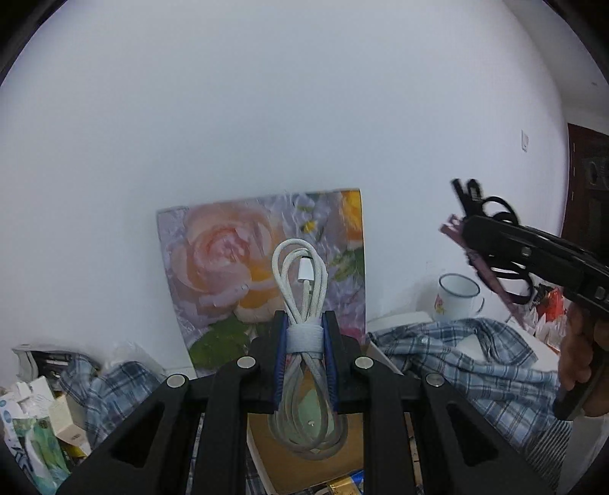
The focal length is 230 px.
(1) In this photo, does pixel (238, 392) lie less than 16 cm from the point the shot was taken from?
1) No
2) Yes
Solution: 2)
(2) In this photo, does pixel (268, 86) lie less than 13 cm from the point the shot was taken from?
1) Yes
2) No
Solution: 2)
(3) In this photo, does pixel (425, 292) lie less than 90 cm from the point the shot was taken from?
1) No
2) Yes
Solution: 2)
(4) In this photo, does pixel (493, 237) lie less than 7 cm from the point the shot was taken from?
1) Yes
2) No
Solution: 2)
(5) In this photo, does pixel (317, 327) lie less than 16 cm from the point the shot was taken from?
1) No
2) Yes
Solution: 2)
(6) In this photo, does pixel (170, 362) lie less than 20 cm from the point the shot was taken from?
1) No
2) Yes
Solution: 1)
